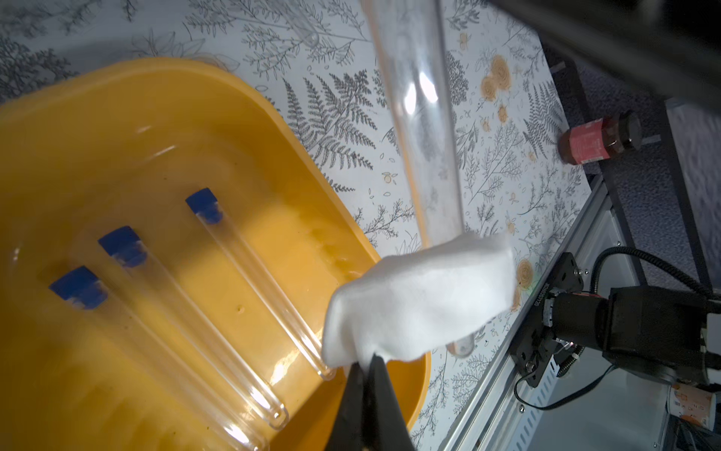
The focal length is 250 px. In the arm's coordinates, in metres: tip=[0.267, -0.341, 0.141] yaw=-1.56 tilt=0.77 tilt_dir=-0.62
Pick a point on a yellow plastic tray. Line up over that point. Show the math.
Yellow plastic tray: at (148, 130)
Spot straight below the gripper: (290, 312)
Gap right in the image ≈ -0.089 m
Gap up in the image ≈ 0.104 m
Image right, in the arm's axes = (cos(yaw), sin(yaw)) = (cos(-1.56), sin(-1.56)) = (0.011, -1.000)
Image up, in the arm's axes = (-sin(yaw), cos(yaw)) = (1.000, 0.011)
Move = gap right × image right + gap up × image up = -0.089 × (0.011, -1.000) + 0.104 × (1.000, 0.011) = (0.103, 0.090) m
New position = tip + move = (0.267, -0.341) + (0.103, 0.090) = (0.370, -0.251) m
Distance to move = √(0.103² + 0.090²) = 0.137 m
Lined up before the move (within 0.02 m)? 0.137 ≥ 0.02, so no
